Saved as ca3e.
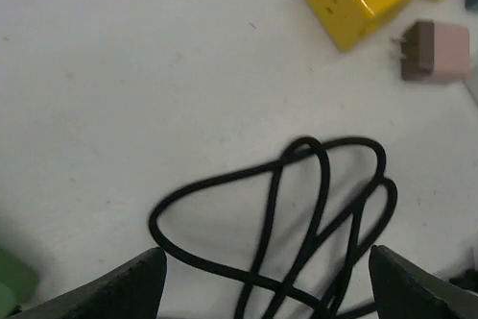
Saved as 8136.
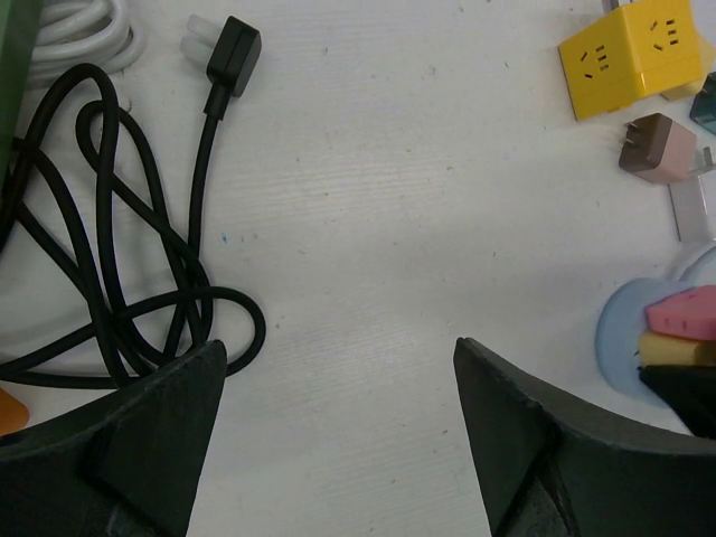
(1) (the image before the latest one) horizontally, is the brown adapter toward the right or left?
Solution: Right
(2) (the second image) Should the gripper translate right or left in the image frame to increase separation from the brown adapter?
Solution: Left
